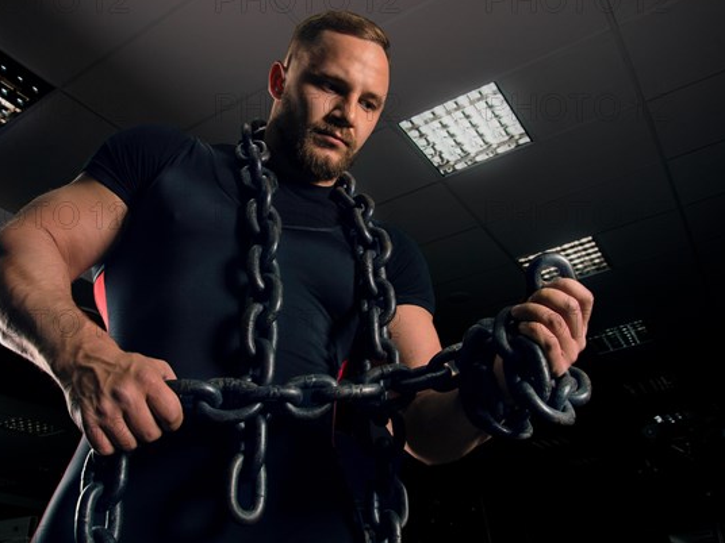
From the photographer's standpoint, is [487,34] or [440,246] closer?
[487,34]

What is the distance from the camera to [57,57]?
9.12ft

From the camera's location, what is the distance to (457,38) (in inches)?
109

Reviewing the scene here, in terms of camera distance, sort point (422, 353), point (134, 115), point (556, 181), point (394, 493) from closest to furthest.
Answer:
point (394, 493) < point (422, 353) < point (134, 115) < point (556, 181)

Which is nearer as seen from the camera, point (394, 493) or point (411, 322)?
point (394, 493)

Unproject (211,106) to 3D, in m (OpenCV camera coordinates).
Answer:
(-0.78, -0.85, 3.11)

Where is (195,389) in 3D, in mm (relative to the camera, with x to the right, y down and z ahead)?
(-173, 123, 629)

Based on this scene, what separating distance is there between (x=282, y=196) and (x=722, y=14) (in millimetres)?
2655

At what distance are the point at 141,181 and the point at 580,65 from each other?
8.66ft

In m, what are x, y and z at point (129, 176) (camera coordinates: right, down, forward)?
(-0.36, -0.15, 0.92)

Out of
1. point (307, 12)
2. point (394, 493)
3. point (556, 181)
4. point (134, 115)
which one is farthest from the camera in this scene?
point (556, 181)

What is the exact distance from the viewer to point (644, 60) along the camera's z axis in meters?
2.98

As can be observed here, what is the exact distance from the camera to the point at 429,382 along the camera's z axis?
698mm

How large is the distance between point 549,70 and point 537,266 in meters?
2.59

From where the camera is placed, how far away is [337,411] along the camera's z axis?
2.96 ft

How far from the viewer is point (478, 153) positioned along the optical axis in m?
3.62

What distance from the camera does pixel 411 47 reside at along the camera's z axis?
9.21 ft

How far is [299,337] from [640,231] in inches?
164

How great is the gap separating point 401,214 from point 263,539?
3473mm

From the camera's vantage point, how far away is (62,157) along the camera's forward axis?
134 inches

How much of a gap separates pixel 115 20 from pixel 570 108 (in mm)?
2286

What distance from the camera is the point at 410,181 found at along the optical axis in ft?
12.4

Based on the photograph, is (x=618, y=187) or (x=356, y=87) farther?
(x=618, y=187)
